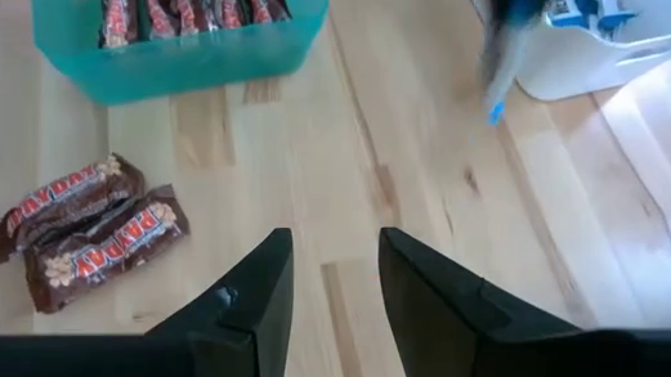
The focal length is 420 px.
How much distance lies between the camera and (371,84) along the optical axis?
342 millimetres

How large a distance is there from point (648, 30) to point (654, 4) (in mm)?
21

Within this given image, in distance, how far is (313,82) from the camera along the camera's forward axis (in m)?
0.333

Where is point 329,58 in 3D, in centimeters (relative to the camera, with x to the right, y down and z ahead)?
(-0.6, -10.7, 34.4)

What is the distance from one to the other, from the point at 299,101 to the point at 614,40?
0.282 metres

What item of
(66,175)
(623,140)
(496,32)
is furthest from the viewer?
(623,140)

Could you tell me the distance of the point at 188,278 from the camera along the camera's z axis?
263mm

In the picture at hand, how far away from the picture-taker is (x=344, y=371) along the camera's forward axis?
0.261m

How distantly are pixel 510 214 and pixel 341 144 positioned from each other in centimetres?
13.6

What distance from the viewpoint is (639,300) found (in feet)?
1.032

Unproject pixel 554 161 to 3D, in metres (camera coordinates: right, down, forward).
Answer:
(0.174, -0.022, 0.346)

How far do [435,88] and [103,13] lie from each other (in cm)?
26.5

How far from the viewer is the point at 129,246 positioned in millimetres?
244

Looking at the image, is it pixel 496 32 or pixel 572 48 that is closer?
pixel 496 32

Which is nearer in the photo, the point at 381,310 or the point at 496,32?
the point at 496,32

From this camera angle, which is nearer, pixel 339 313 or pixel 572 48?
pixel 339 313

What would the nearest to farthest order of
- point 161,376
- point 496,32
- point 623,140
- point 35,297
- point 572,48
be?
point 161,376 < point 496,32 < point 35,297 < point 572,48 < point 623,140

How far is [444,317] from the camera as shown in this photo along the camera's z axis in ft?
0.235

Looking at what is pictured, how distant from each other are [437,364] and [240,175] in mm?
238

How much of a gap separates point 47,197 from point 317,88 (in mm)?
202

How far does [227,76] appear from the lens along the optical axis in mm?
308

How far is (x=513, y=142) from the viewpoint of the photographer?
34.6cm

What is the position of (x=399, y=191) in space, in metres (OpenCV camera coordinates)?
(0.046, 0.002, 0.312)
